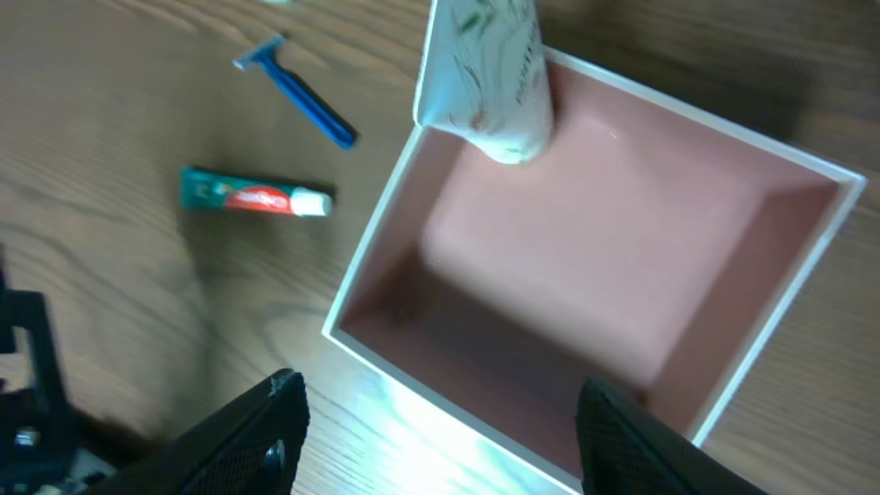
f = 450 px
(1) The tube near (484,69) is the target. How far do I shift sideways and vertically to align? Answer in a sentence.
Solution: Move the gripper 15 mm to the right and 63 mm up.
(2) Camera-to-tube near (484,69) range? Tell me briefly.
Solution: Around 139 mm.
